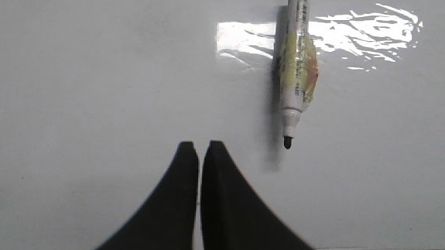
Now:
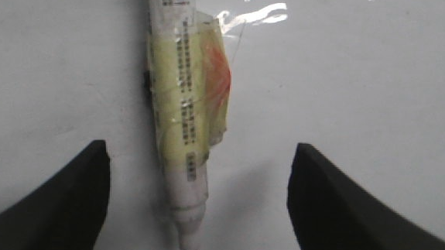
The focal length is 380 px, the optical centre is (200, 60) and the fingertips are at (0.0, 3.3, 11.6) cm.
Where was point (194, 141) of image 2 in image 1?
[300, 78]
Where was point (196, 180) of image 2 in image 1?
[298, 96]
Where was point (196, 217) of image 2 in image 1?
[295, 115]
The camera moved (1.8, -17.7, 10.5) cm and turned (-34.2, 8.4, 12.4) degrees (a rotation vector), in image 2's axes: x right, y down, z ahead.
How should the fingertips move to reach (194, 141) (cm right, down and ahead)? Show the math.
In image 1: (300, 78)
Lens distortion: small
Without the rotation = (300, 78) rotated by (34.2, -8.4, -12.4) degrees = (228, -189)
Disparity in y = -189 − 141 = -330 px
Pixels from centre = -189 − 60 = -249 px
Depth = (focal length × move down − pixels from centre × move ahead) / disparity = (380 × (-17.7) − (-249) × 10.5) / (-330) = (-6726 − (-2614.5)) / (-330) = -4111.5 / (-330) = 12.5 cm
Right of the camera = (x − centre x) × depth / focal length = (194 − 200) × 12.5 / 380 = -0.2 cm
Down from the camera = (y − centre y) × depth / focal length = (141 − 60) × 12.5 / 380 = 2.7 cm
From the fingertips = (right, down, depth) − fingertips = (-0.2, 2.7, 12.5) − (0.0, 3.3, 11.6) = (-0.2, -0.6, 0.9) cm
Between the fingers? maybe
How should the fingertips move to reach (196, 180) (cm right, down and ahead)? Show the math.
In image 1: (298, 96)
Lens distortion: small
Without the rotation = (298, 96) rotated by (34.2, -8.4, -12.4) degrees = (228, -165)
Disparity in y = -165 − 180 = -345 px
Pixels from centre = -165 − 60 = -225 px
Depth = (focal length × move down − pixels from centre × move ahead) / disparity = (380 × (-17.7) − (-225) × 10.5) / (-345) = (-6726 − (-2362.5)) / (-345) = -4363.5 / (-345) = 12.6 cm
Right of the camera = (x − centre x) × depth / focal length = (196 − 200) × 12.6 / 380 = -0.1 cm
Down from the camera = (y − centre y) × depth / focal length = (180 − 60) × 12.6 / 380 = 4.0 cm
From the fingertips = (right, down, depth) − fingertips = (-0.1, 4.0, 12.6) − (0.0, 3.3, 11.6) = (-0.1, 0.7, 1.0) cm
Between the fingers? maybe
